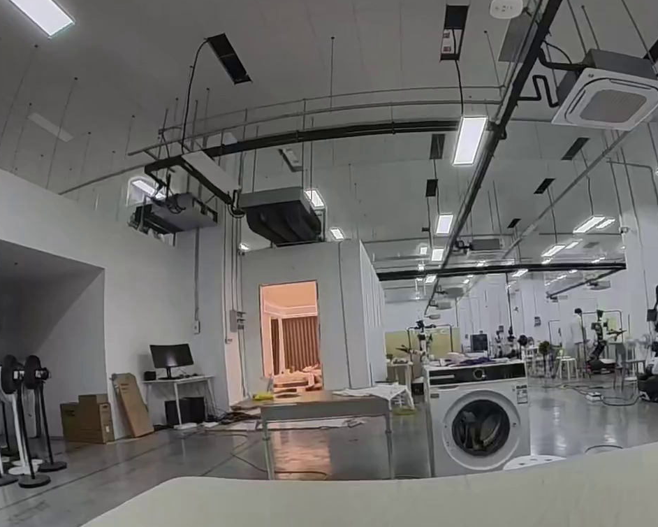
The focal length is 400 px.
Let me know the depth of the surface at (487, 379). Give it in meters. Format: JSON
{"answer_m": 2.04}
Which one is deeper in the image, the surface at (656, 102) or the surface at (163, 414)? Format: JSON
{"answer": "surface at (163, 414)"}
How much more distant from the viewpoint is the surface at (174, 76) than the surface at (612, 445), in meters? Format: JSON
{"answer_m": 3.50}
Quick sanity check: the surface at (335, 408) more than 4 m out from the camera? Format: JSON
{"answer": false}
